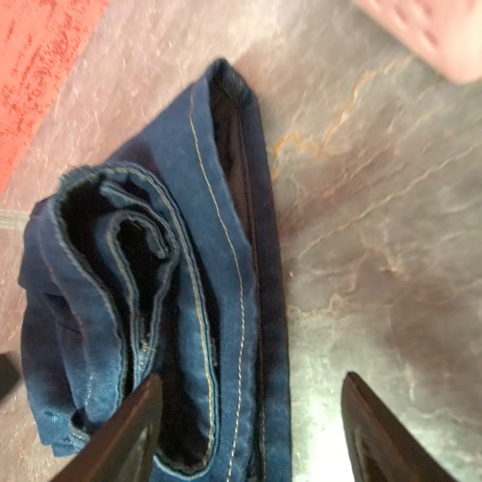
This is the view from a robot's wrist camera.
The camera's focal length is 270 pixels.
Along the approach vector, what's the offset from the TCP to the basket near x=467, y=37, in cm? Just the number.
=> 3.1
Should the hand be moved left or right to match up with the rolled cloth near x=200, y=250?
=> left
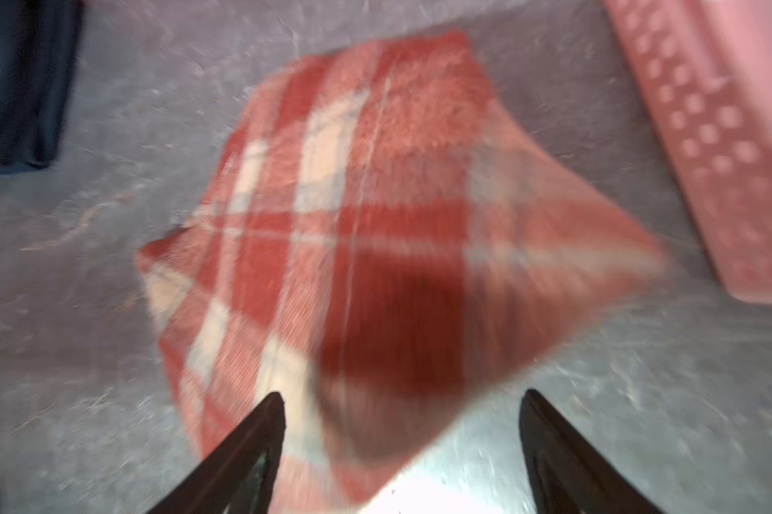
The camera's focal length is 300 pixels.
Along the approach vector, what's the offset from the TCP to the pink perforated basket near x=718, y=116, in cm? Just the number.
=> 7.2
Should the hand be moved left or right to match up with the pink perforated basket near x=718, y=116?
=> right
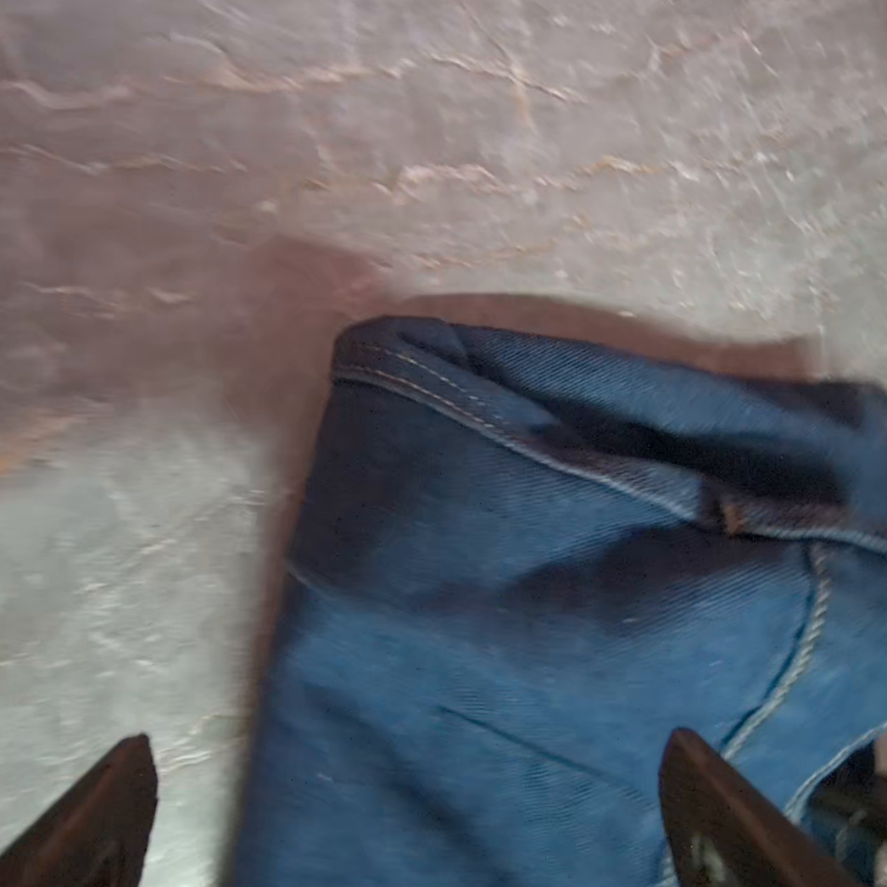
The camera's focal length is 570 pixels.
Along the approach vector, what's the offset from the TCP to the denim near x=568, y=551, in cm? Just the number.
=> 8.4
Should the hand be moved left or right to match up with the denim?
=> right
